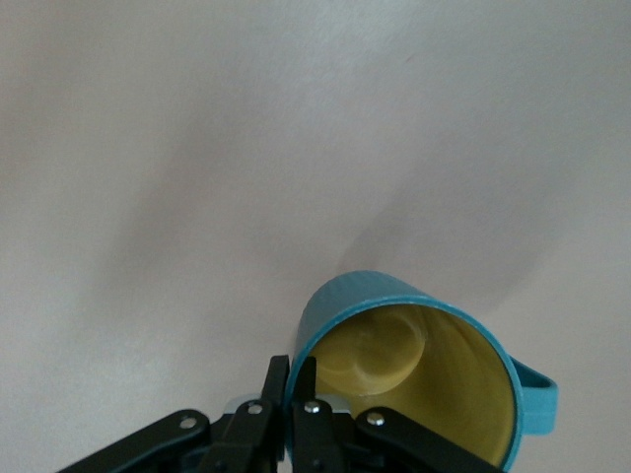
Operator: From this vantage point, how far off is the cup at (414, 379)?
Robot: About 0.206 metres from the camera.
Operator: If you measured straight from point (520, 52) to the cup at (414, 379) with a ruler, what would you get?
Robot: About 0.209 metres.
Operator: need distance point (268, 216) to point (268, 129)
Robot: I'd say 0.055 metres.
